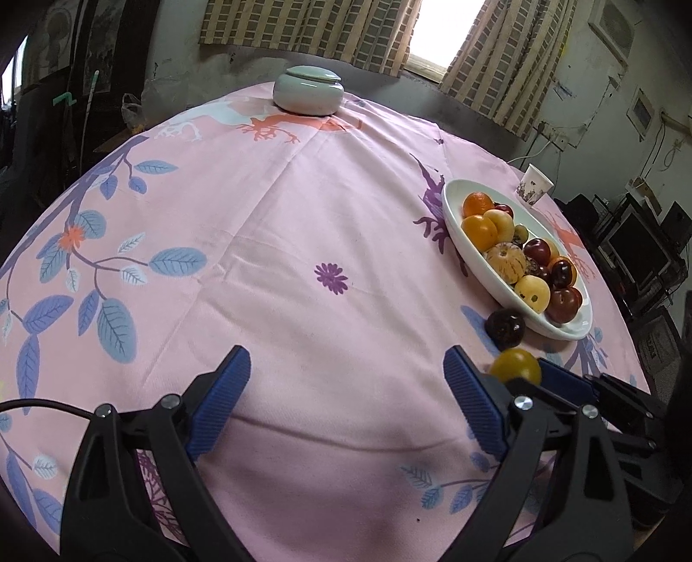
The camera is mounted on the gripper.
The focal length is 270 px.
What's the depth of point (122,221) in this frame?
15.2cm from the camera.
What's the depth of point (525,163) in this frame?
102.2cm from the camera.
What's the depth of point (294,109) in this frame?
41.3cm from the camera.
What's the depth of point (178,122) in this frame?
26.8cm from the camera.
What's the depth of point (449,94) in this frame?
82.3cm from the camera.
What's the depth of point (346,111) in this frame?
47.6cm from the camera.
